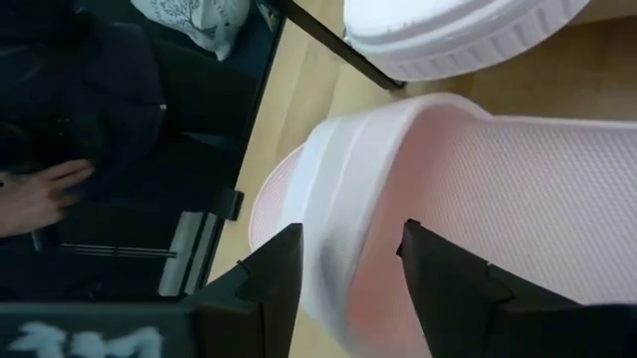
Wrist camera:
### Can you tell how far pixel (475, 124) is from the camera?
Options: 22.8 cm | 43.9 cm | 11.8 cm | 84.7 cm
11.8 cm

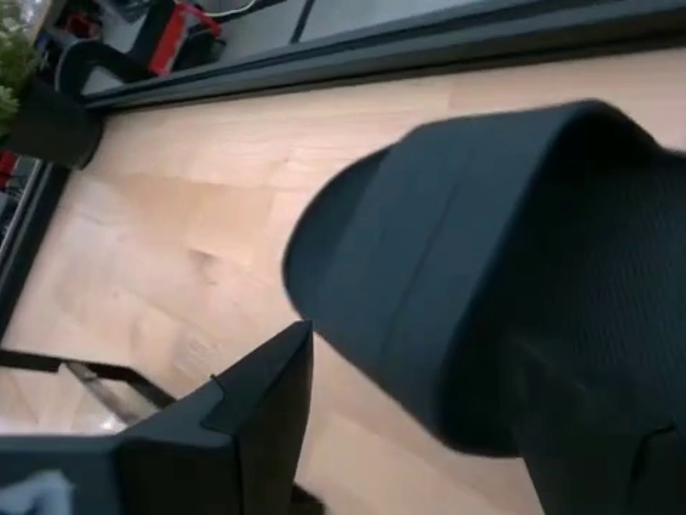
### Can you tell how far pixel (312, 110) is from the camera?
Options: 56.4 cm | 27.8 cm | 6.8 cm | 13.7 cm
27.8 cm

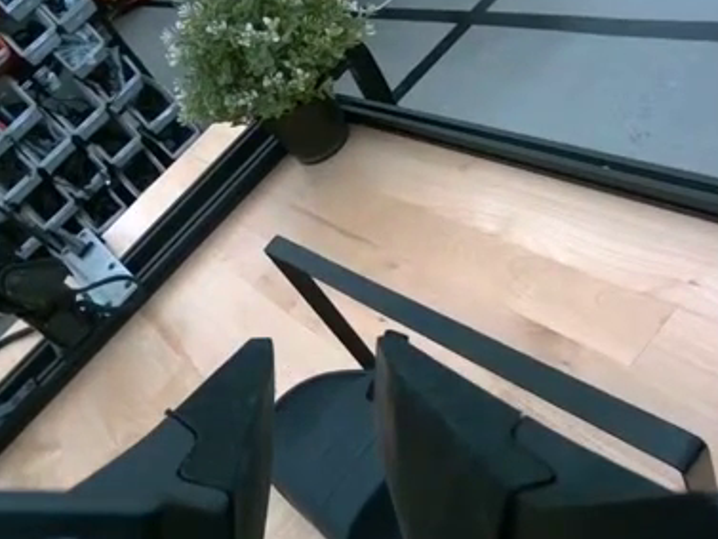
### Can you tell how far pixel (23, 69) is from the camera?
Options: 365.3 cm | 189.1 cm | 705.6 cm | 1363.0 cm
189.1 cm

